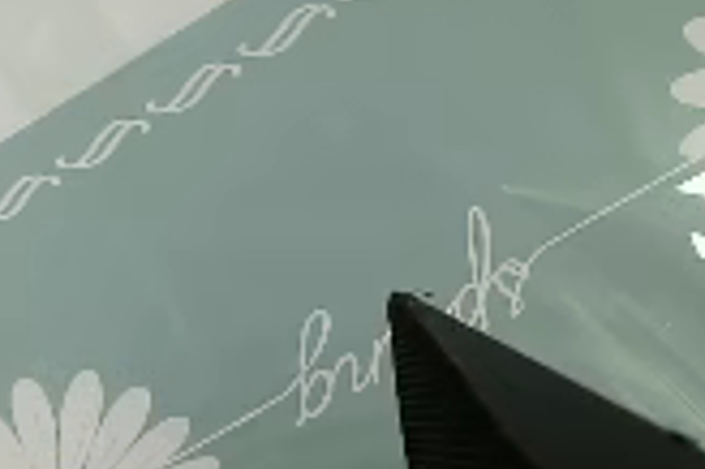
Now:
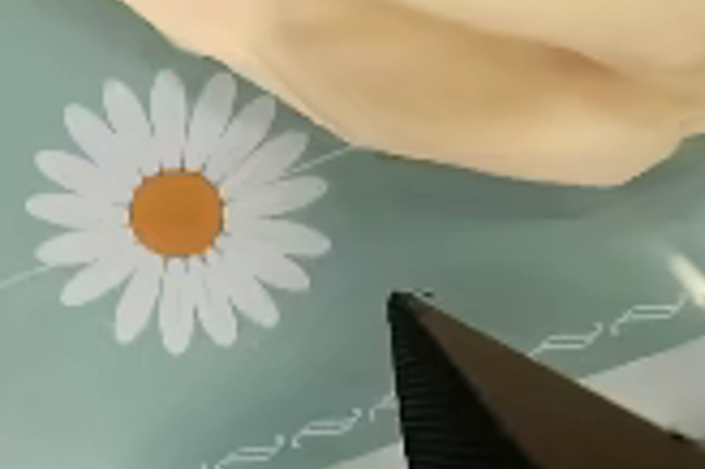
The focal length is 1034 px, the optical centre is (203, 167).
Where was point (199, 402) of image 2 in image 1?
out of view
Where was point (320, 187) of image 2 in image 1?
[212, 465]
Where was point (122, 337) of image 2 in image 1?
out of view
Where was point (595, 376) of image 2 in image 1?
out of view
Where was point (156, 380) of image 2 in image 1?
out of view
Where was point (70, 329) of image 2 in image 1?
out of view
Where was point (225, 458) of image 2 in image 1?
out of view
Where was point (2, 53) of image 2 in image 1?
out of view
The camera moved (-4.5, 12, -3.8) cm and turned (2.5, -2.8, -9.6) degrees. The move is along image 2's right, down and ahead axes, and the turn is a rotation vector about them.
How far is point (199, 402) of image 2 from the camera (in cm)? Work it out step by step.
In image 1: out of view, so can't triangulate
Estimated depth ≈ 43.8 cm
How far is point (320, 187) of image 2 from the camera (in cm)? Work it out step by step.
In image 1: (212, 465)
Lens distortion: small
Without the rotation = (212, 465) rotated by (-2.5, 2.8, 9.6) degrees = (208, 516)
Shift in y = 516 - 187 = 329 px
Pixels from centre = 516 - 167 = 349 px
Depth = (focal length * move down - pixels from centre * move ahead) / shift = (1034 * 12 - 349 * (-3.8)) / 329 = (12408 - (-1326.2)) / 329 = 13734.2 / 329 = 41.7 cm
